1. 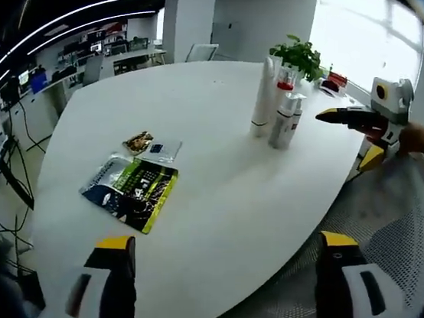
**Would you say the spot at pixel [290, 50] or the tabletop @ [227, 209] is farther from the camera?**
The spot at pixel [290, 50]

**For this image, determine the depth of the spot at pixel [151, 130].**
36.1 centimetres

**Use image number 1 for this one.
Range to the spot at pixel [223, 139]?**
35.2 centimetres

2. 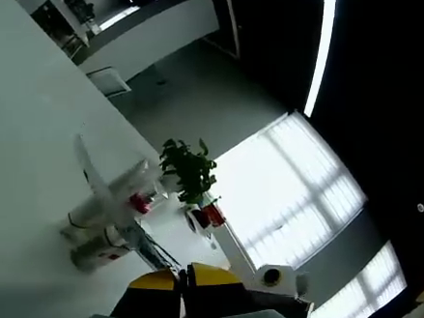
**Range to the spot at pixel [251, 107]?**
303.8 centimetres

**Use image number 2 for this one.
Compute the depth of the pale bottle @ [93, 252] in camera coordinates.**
22.5 centimetres

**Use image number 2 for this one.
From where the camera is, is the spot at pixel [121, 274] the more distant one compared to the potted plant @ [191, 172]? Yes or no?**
No

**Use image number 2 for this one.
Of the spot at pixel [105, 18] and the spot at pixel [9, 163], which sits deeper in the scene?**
The spot at pixel [105, 18]

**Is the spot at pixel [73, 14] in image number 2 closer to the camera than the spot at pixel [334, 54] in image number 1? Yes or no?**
No

